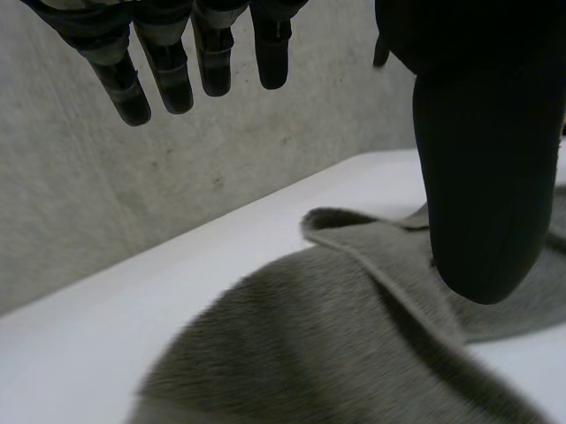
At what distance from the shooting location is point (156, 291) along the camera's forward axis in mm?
512

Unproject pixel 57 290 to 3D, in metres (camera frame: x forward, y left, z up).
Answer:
(0.607, 0.399, -0.133)

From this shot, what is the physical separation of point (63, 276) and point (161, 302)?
26.2 centimetres

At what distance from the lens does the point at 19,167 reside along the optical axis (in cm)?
56.4

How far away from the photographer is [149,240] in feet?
2.263

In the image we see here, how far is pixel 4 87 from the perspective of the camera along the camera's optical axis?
544mm

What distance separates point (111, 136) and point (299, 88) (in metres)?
0.453

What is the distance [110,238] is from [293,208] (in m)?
0.353

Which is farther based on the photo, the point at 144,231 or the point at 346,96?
the point at 346,96

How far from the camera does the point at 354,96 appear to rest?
3.161 ft

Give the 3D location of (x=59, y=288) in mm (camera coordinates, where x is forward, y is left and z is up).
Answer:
(609, 397, -130)

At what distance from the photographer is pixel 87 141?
2.018ft

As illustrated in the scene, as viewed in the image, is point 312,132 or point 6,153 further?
point 312,132

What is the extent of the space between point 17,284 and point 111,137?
0.975ft

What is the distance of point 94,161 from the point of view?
2.047 ft

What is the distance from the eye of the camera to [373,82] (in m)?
1.002

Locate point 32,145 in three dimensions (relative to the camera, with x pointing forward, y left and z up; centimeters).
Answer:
(57.1, 41.7, 11.6)

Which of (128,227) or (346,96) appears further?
(346,96)

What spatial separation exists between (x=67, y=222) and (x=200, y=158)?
10.82 inches

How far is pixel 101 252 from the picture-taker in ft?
2.112

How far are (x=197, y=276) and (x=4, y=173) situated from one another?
1.174ft
